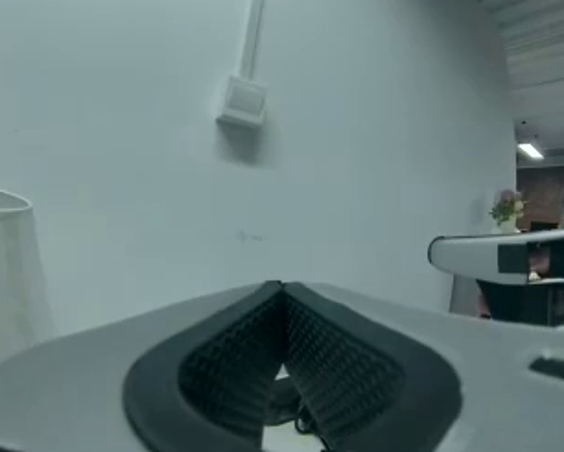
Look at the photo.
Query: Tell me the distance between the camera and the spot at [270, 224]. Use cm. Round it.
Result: About 61 cm.
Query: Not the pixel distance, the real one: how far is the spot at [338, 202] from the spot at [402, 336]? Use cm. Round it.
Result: Roughly 65 cm.
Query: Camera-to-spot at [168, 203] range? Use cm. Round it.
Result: About 50 cm.
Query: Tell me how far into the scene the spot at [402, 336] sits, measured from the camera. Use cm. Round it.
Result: Roughly 8 cm from the viewpoint.
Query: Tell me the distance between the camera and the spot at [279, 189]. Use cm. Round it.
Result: I'd say 61 cm.
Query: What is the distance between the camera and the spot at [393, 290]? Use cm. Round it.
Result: Its depth is about 88 cm.
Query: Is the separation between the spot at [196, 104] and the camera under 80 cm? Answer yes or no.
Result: Yes.
